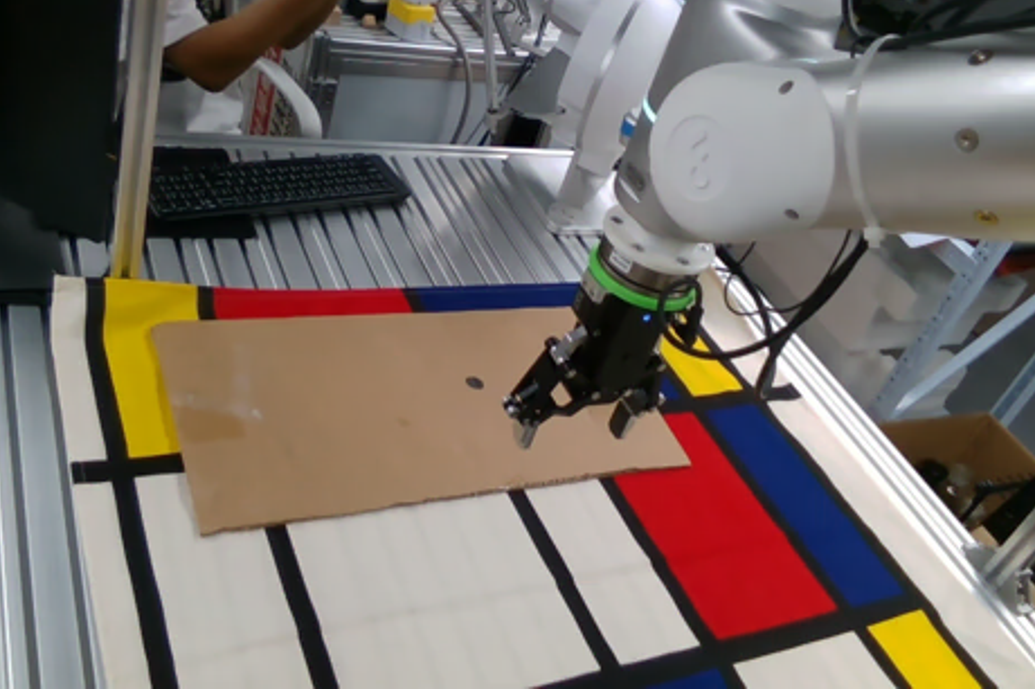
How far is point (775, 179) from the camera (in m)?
0.516
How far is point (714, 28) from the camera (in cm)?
65.6
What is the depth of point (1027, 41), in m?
0.431
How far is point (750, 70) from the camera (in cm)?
53.2
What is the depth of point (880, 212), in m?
0.487
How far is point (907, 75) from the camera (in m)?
0.465
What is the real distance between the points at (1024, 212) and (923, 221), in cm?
4.9
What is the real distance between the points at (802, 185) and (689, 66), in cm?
20.0
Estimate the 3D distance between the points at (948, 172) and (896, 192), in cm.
2.8
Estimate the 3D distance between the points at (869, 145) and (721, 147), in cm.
8.3
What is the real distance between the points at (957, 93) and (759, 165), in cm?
10.4
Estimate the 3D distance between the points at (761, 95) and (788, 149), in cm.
3.3
